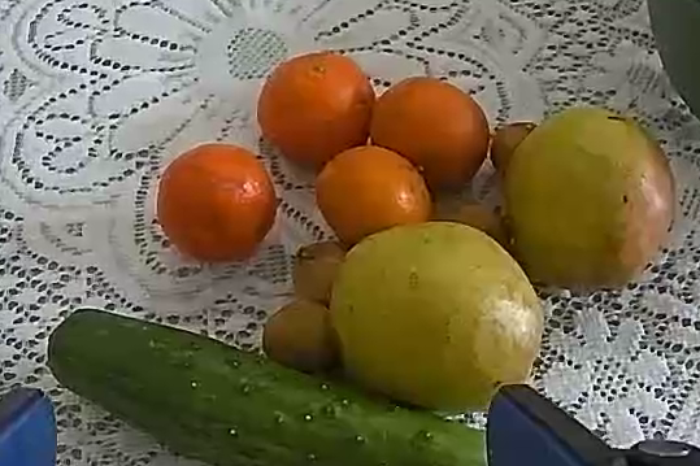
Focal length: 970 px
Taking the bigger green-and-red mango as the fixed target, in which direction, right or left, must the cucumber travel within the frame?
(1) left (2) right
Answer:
2
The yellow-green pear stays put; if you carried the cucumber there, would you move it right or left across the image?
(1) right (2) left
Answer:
1
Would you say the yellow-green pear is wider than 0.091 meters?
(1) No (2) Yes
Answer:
1
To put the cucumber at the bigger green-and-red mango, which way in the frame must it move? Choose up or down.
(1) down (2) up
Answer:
2
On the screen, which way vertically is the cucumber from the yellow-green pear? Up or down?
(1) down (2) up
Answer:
1
